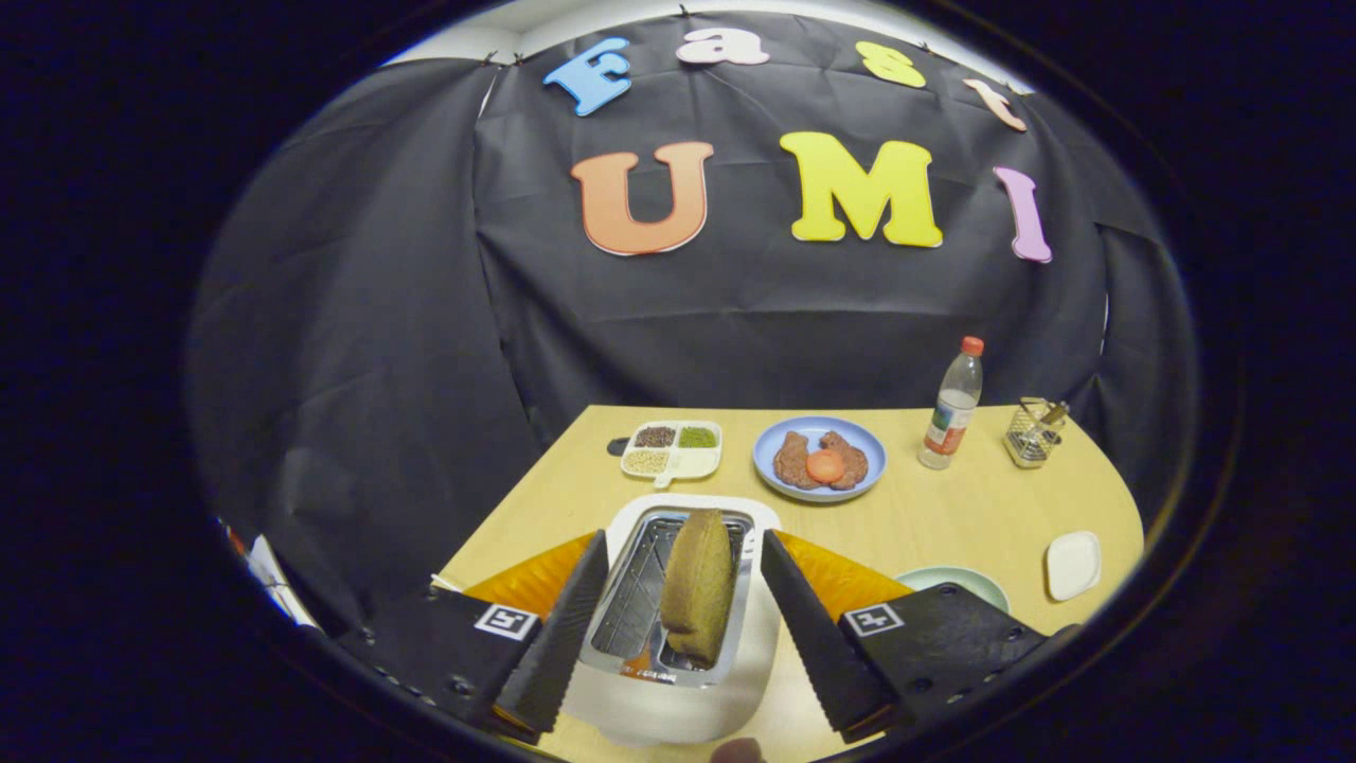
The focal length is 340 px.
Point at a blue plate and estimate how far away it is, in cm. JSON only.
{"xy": [812, 425], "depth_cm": 56.7}
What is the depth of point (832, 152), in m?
0.509
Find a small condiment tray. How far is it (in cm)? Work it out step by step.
Location: (690, 459)
Opposite edges: (622, 454), (720, 454)
Size in pixels = 720 - 622 = 98 px
Physical size ≈ 16.1 cm
Depth = focal length * physical size / size in pixels = 340 * 16.1 / 98 = 55.9 cm
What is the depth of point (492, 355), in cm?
73.0
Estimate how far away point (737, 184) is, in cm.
59.6
